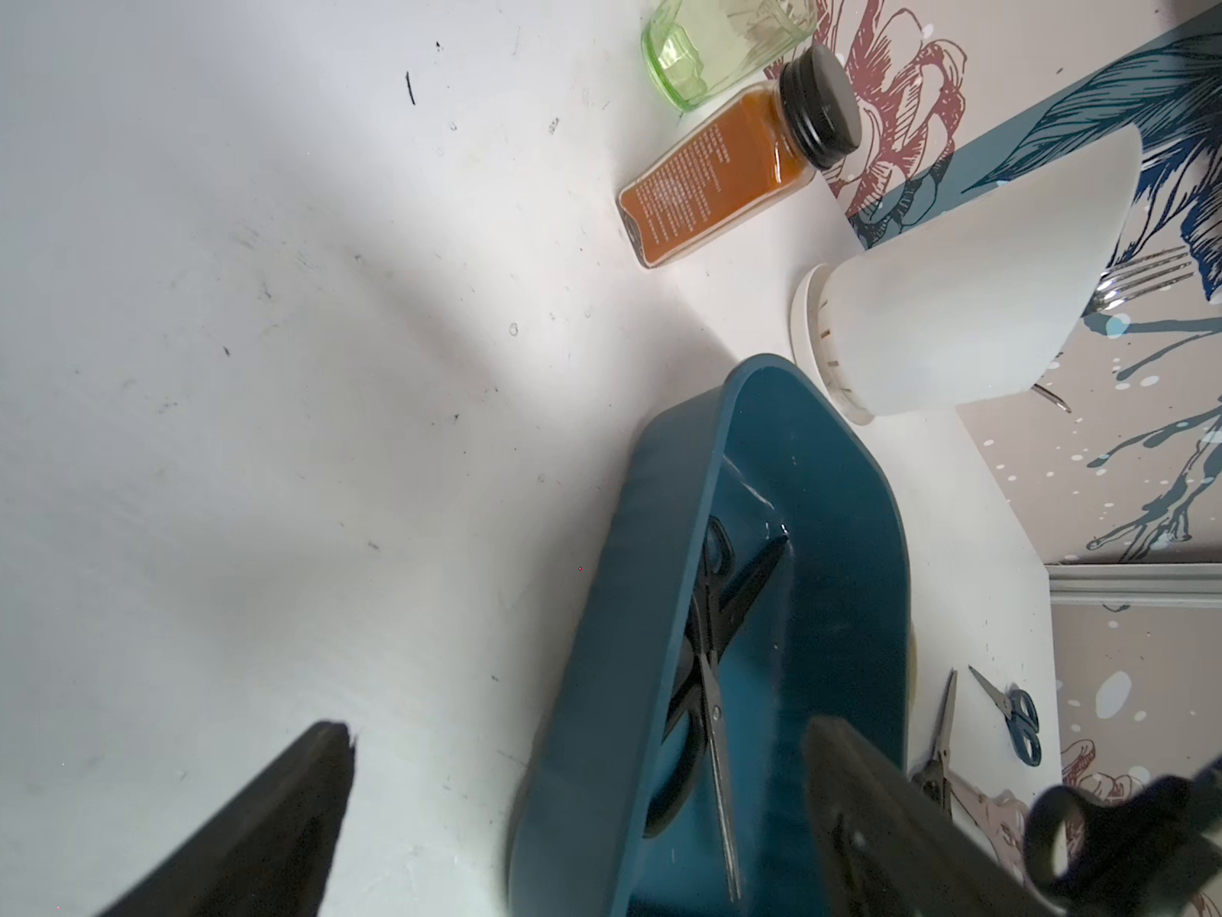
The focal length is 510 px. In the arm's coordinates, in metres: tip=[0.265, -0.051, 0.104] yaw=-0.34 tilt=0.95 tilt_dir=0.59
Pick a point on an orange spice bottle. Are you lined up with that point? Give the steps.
Orange spice bottle: at (784, 128)
Where the gripper would land if lowered straight down: (393, 674)
Gap right in the picture ≈ 0.110 m
Gap up in the picture ≈ 0.196 m
Picture right, in the arm's axes = (cos(yaw), sin(yaw)) = (cos(-0.34), sin(-0.34)) = (0.943, -0.333)
Picture up, in the arm's axes = (-sin(yaw), cos(yaw)) = (0.333, 0.943)
Move = gap right × picture right + gap up × picture up = 0.110 × (0.943, -0.333) + 0.196 × (0.333, 0.943) = (0.169, 0.148) m
Target = tip + move = (0.265, -0.051) + (0.169, 0.148) = (0.434, 0.097) m
Distance to move = √(0.169² + 0.148²) = 0.225 m
Lined up (within 0.02 m)? 0.225 ≥ 0.02, so no
